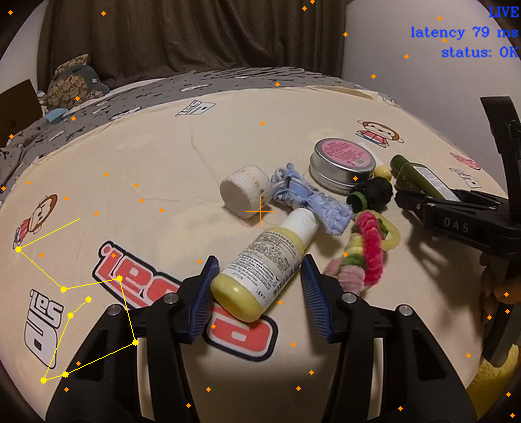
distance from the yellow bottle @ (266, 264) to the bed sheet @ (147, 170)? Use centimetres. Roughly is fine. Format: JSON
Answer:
{"estimate_cm": 18}
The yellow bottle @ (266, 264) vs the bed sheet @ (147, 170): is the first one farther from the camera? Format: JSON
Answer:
{"estimate": false}
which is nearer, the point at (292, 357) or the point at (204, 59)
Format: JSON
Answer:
{"estimate": "point at (292, 357)"}
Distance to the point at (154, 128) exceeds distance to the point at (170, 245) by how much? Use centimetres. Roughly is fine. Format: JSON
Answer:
{"estimate_cm": 16}
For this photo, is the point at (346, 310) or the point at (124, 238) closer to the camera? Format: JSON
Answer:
{"estimate": "point at (346, 310)"}
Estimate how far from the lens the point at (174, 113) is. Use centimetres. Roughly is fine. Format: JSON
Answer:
{"estimate_cm": 33}
